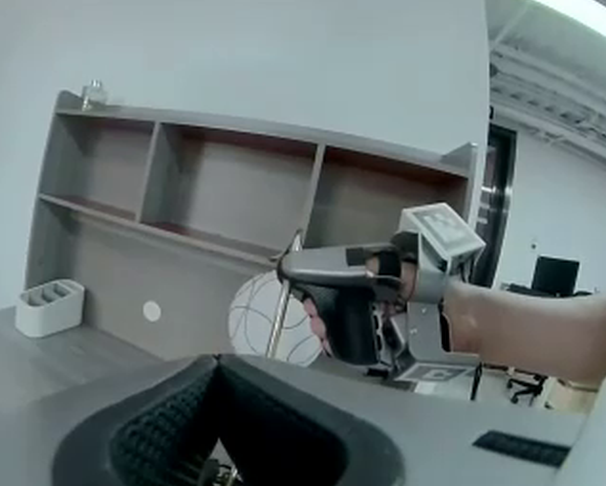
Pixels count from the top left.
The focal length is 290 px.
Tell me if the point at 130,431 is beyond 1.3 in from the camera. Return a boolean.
true
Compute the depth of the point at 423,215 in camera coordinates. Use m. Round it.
0.28 m, roughly.
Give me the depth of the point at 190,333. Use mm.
Depth: 606 mm.
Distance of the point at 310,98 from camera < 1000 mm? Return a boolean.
true
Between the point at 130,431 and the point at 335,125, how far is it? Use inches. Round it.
I'd say 24 in.
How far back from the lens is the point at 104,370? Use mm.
486 mm, roughly.
